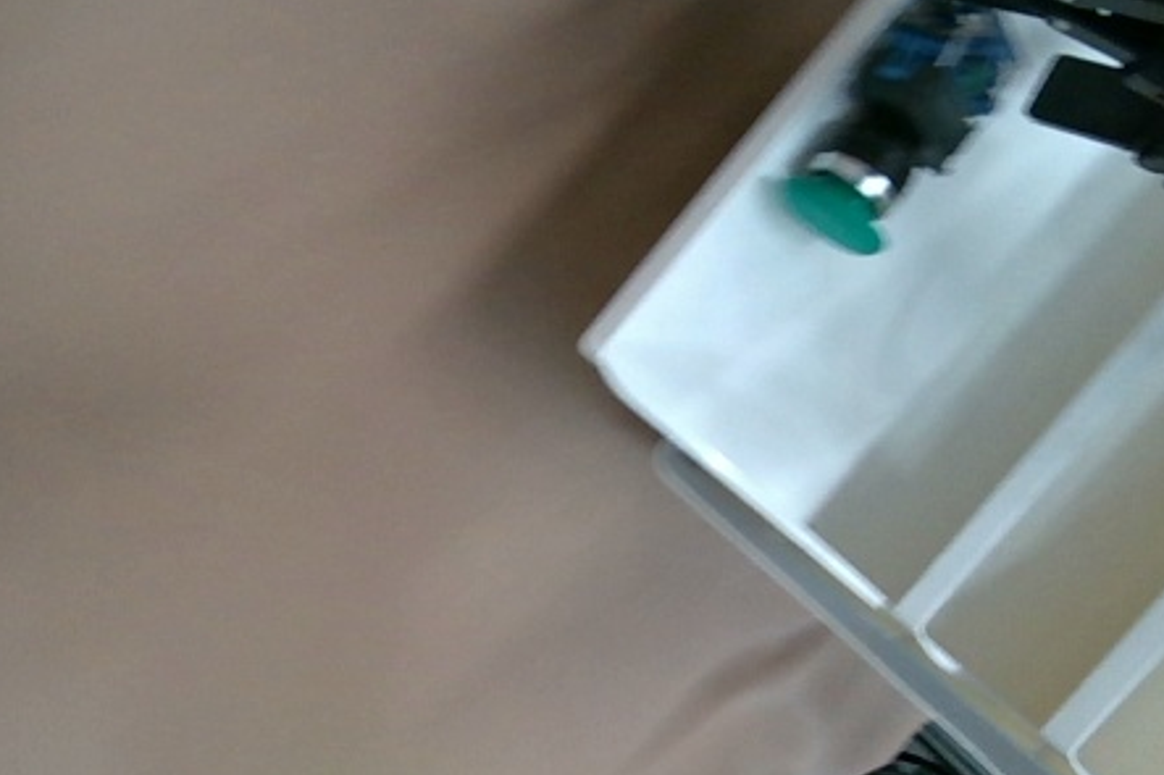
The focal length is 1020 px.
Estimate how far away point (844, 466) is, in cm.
44.4
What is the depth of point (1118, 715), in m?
0.334
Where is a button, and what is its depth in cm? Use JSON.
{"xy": [889, 116], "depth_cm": 33.5}
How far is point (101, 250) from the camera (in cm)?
31.5
